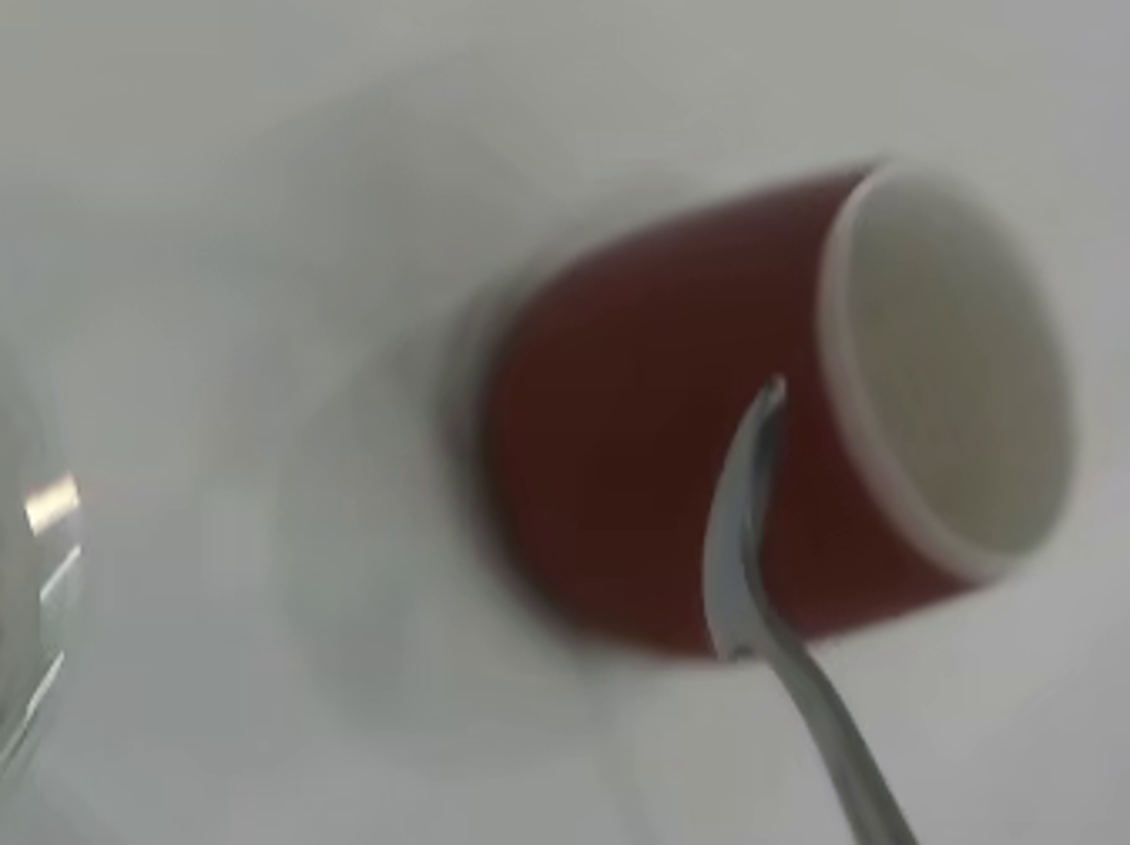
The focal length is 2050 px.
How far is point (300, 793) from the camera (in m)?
0.380
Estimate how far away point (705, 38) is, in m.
0.502
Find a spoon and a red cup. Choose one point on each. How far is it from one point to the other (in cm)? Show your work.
Spoon: pixel (736, 601), depth ≈ 38.3 cm
Red cup: pixel (870, 290), depth ≈ 37.9 cm
Gap across the image ≈ 6.2 cm
Depth gap = 38.3 − 37.9 = 0.4 cm
Distance = √(gap across the image² + depth gap²) = √(6.2² + 0.4²) = 6.2 cm
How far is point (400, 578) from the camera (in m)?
0.406
